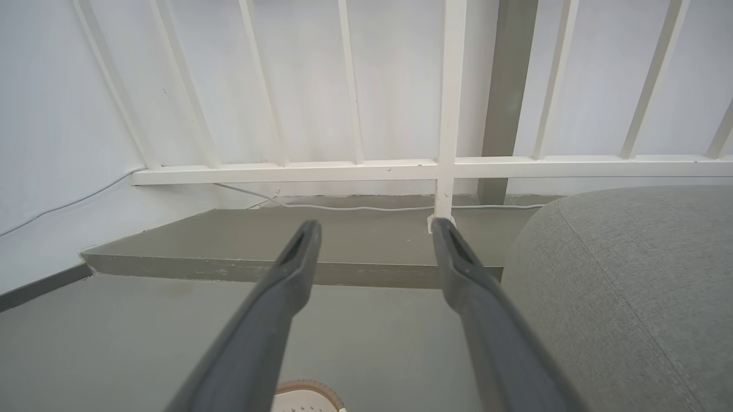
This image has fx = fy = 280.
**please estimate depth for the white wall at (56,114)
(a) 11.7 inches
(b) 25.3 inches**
(b)

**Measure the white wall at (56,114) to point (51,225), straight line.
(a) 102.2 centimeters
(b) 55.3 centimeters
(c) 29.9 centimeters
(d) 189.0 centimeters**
(c)

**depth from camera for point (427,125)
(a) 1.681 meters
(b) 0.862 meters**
(b)

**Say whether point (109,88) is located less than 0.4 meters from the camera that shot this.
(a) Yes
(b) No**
(b)

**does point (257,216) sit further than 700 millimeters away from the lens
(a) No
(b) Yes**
(b)

